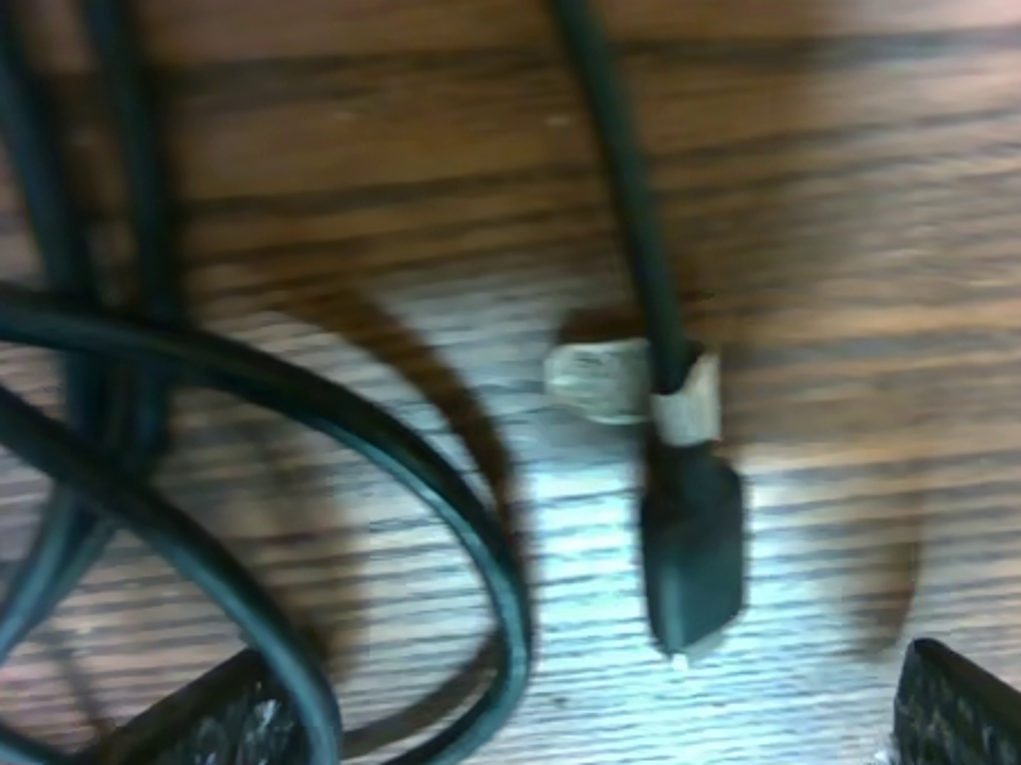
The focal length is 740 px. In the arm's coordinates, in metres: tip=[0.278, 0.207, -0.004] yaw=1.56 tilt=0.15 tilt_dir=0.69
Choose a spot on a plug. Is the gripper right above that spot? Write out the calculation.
Plug: at (690, 545)
Going straight down, the gripper lands at: (612, 648)
Error right in the image ≈ 0.009 m
Error up in the image ≈ 0.024 m
Image right, in the arm's axes = (cos(yaw), sin(yaw)) = (cos(1.56), sin(1.56)) = (0.011, 1.000)
Image up, in the arm's axes = (-sin(yaw), cos(yaw)) = (-1.000, 0.011)
Move = error right × image right + error up × image up = 0.009 × (0.011, 1.000) + 0.024 × (-1.000, 0.011) = (-0.024, 0.009) m
New position = tip + move = (0.278, 0.207) + (-0.024, 0.009) = (0.254, 0.216) m
Length of the move = √((-0.024)² + 0.009²) = 0.026 m
Lined up (within 0.02 m)? 0.026 ≥ 0.02, so no
